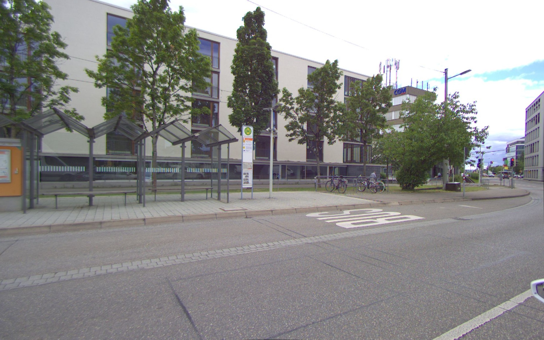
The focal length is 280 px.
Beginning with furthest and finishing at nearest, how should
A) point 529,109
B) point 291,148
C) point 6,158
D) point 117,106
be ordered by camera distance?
point 529,109
point 291,148
point 117,106
point 6,158

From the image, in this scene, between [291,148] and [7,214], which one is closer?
[7,214]

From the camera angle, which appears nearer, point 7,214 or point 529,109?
point 7,214

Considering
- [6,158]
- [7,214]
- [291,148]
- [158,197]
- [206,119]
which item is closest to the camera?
[7,214]

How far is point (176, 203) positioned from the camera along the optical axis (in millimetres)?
9979

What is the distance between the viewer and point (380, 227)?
26.5ft

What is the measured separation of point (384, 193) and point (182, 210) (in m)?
11.6

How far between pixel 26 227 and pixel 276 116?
989 inches

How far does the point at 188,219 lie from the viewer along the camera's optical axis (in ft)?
26.4

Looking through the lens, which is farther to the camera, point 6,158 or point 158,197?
point 158,197

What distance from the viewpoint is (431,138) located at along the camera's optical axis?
19212 millimetres

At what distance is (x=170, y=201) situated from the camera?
33.2 ft

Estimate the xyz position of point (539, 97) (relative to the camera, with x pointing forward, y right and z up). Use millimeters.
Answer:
(67589, 64206, 17280)

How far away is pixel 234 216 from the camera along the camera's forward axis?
869 centimetres

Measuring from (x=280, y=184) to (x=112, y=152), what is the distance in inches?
545

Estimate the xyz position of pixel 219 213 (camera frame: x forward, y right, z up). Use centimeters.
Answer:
(863, -168, -123)

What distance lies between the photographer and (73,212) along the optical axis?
7.81 metres

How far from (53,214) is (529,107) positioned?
10384cm

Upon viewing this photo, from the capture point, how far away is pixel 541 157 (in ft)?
218

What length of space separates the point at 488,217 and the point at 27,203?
14.9 m

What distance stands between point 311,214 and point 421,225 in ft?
10.8

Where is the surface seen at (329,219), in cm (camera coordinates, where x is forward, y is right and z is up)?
(866, 173, -142)

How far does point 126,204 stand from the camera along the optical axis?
9392 millimetres
